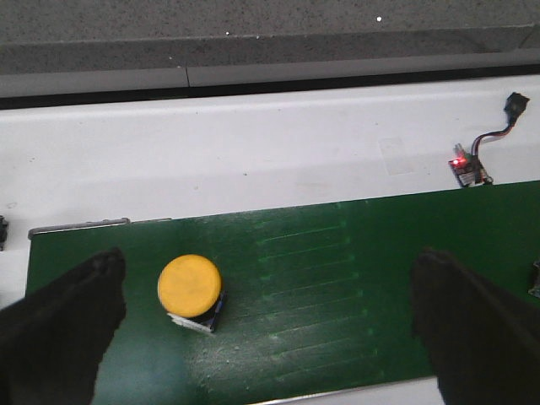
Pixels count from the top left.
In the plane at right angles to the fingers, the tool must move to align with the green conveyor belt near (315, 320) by 3.8 cm to the right and 13.9 cm down.
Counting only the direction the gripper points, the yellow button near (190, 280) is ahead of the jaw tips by 12.0 cm.
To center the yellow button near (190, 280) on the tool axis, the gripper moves 4.7 cm to the left and 7.1 cm down.
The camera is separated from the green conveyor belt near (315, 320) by 32.3 cm.
